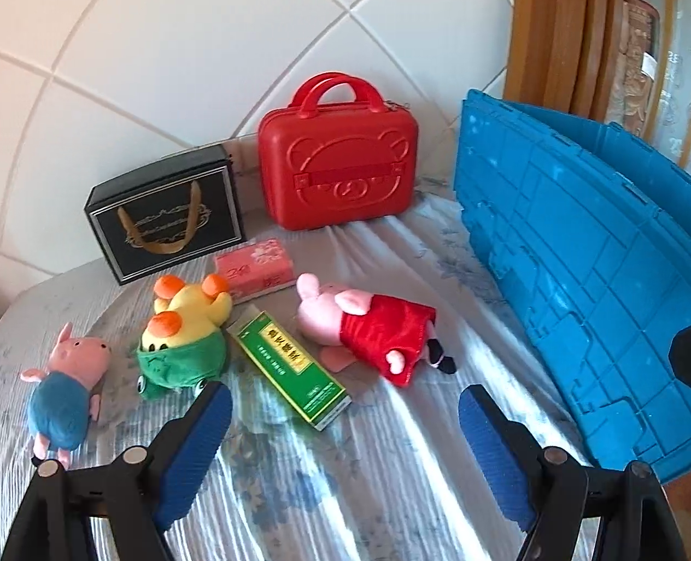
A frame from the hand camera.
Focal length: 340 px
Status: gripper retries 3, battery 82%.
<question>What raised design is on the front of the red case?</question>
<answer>A bear face outline</answer>
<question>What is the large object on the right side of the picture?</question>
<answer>It is a blue plastic crate.</answer>
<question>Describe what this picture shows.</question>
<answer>Plush toys, several boxes, a red case and a blue plastic crate sit on a shiny, patterned cloth in front of a pale wall, with two gripper fingers in the foreground.</answer>
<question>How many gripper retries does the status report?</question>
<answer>3 retries</answer>
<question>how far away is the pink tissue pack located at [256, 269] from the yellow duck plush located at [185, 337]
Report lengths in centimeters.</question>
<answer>16.8 cm</answer>
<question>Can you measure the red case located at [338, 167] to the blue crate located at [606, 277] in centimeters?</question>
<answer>45.6 cm</answer>
